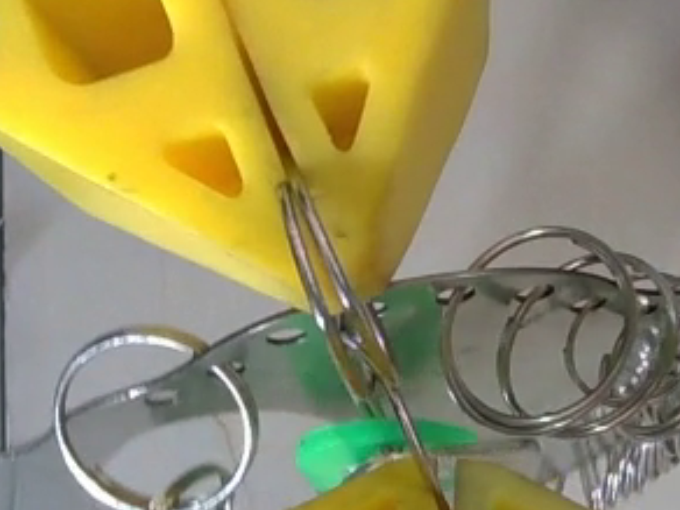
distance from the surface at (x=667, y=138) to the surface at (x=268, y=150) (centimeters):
27.4
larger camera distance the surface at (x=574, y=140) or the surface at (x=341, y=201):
surface at (x=574, y=140)
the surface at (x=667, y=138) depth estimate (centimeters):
31.8
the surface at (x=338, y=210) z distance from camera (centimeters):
7.6
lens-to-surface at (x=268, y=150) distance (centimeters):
7.6
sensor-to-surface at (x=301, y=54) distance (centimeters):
7.5
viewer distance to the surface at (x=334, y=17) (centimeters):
7.5
